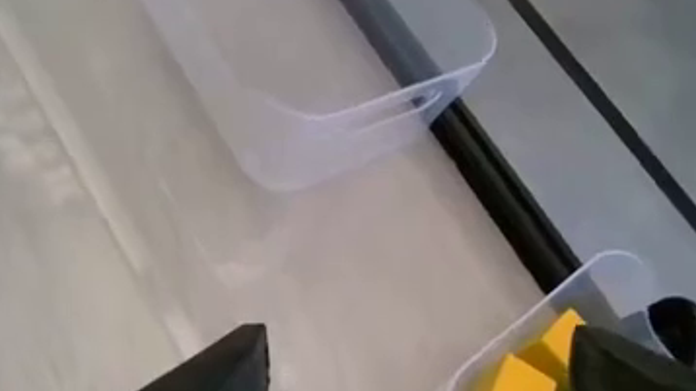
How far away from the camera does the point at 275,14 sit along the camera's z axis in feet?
1.372

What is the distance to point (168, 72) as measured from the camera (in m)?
0.373

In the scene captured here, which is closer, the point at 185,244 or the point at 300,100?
the point at 185,244

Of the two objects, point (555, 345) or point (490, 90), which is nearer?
point (555, 345)

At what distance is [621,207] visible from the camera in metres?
1.577

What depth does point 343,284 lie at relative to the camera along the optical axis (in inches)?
13.19

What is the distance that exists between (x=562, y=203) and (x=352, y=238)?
4.228 ft

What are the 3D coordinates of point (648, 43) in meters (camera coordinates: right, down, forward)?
(0.908, -0.455, 1.939)

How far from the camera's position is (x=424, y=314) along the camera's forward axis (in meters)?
0.340

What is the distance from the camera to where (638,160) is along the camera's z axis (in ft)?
5.509

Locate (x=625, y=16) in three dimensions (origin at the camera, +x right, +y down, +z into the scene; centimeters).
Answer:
(85.1, -54.5, 198.0)

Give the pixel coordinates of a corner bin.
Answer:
[485,374]

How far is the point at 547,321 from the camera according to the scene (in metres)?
0.341

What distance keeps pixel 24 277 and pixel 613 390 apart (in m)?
0.277

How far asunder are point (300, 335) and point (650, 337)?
0.172 meters

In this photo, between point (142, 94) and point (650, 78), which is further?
point (650, 78)

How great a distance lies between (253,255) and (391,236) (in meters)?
0.080

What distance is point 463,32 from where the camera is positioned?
0.366 meters
